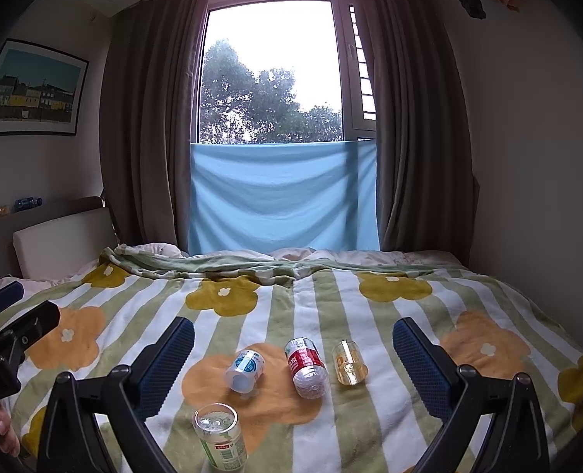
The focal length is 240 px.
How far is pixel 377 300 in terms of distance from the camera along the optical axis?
636 millimetres

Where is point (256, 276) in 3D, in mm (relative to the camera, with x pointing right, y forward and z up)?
(-122, 809, -136)

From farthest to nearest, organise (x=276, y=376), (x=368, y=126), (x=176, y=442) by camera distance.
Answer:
(x=368, y=126) → (x=276, y=376) → (x=176, y=442)

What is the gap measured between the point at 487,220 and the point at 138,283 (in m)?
1.614

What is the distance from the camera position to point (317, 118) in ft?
4.056

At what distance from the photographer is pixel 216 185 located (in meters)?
1.257

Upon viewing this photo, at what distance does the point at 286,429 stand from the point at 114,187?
4.498 ft

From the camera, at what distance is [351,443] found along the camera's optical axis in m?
0.247

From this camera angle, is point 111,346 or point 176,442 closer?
point 176,442

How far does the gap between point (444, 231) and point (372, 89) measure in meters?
0.860

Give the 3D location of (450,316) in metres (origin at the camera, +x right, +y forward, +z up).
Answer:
(0.432, 0.511, -0.208)

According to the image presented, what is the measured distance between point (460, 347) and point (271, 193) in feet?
3.649

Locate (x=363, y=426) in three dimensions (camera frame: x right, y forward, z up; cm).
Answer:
(11.5, 27.6, -30.0)

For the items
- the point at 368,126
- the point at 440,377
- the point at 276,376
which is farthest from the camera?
the point at 368,126

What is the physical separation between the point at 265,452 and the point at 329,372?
0.218m

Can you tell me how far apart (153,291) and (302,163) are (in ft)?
3.128

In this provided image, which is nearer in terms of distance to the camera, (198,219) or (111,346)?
(111,346)

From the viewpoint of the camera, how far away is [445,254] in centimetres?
102.1

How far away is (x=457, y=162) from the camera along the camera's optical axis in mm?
1020

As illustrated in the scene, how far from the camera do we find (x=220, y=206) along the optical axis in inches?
50.55

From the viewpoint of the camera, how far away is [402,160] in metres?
1.029

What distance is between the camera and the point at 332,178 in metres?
1.261
